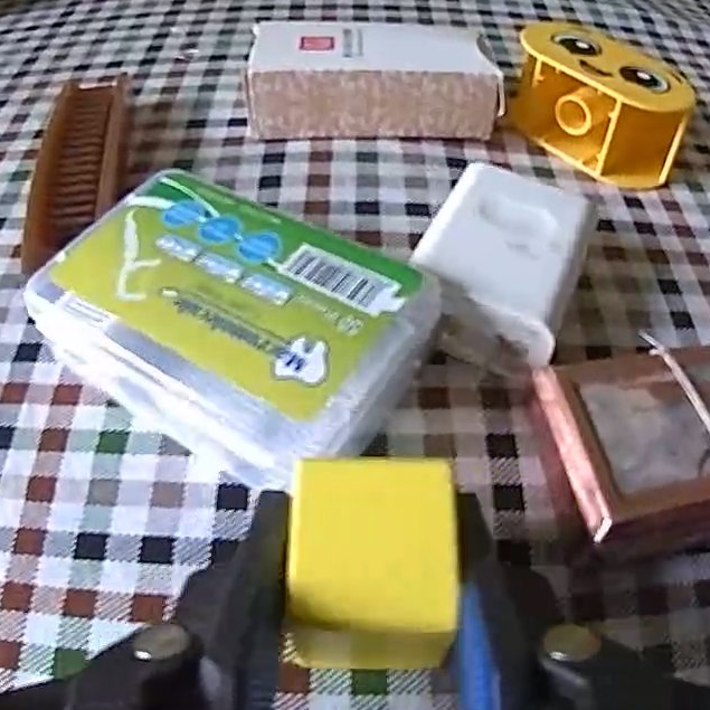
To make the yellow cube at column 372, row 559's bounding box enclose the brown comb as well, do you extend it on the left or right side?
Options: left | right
left
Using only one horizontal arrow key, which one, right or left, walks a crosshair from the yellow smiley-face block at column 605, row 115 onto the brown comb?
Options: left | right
left
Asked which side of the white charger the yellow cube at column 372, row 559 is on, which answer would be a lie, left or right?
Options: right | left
right
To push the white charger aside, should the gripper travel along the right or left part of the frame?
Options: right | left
right
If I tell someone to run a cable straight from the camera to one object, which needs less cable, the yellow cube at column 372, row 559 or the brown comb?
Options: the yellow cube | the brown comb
the yellow cube
